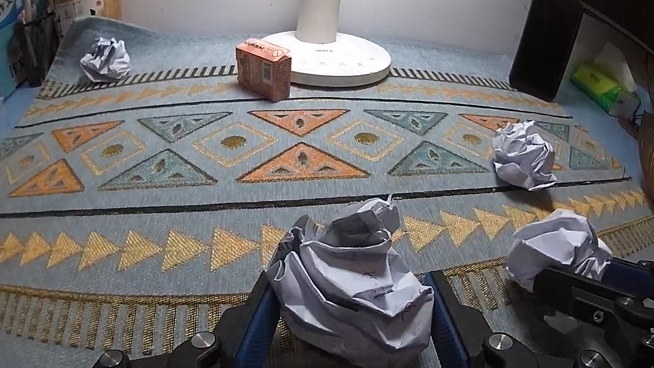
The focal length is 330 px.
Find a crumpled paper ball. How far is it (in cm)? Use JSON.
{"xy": [354, 297], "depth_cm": 9.7}
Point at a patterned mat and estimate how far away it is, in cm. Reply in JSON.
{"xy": [141, 179], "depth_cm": 17.9}
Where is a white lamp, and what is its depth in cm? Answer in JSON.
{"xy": [333, 51], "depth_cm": 33.5}
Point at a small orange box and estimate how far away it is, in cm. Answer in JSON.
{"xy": [263, 68], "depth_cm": 25.0}
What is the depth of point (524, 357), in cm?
6.5
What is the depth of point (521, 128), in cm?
21.0
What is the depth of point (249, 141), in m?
0.222
